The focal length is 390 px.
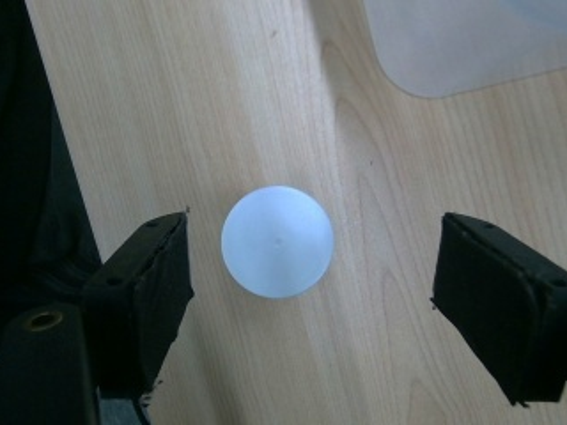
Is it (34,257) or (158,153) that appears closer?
(158,153)

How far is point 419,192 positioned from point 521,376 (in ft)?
0.433

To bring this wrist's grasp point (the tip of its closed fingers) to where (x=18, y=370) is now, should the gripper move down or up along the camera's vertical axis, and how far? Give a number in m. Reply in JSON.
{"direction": "down", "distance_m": 0.016}

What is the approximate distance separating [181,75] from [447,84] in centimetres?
13.1

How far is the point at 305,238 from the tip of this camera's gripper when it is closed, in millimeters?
23

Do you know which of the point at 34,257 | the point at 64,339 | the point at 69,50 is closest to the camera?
the point at 64,339

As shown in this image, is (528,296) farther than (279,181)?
No

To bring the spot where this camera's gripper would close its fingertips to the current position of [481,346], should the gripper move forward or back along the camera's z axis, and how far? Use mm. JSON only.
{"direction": "back", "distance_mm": 30}

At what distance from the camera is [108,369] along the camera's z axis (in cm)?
7.0

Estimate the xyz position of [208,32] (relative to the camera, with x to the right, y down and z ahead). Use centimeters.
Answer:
(-3.6, -8.7, 18.5)

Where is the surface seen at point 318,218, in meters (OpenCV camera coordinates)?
(0.012, 0.002, 0.136)

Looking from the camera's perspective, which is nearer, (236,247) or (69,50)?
(236,247)

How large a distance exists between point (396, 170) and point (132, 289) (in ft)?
0.505

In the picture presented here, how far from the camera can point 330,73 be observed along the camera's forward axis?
0.189m

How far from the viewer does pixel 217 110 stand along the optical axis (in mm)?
187

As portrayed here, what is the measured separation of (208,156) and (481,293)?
0.139 metres

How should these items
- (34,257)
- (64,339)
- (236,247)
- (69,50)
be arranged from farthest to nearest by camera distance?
(34,257) → (69,50) → (236,247) → (64,339)

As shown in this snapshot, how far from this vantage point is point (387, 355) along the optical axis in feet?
0.643

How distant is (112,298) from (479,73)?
199 mm

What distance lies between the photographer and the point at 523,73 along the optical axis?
0.637 ft

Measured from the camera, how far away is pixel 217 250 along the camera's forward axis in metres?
0.189

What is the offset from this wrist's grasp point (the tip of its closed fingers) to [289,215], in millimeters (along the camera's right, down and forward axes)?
(-5, -5, 23)

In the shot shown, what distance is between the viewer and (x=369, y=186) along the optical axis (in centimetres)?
19.2

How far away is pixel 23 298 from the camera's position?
0.314m

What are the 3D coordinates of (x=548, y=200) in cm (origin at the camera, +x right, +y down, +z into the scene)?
(13.6, -0.6, 19.8)

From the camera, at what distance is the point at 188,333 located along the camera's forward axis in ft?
0.622
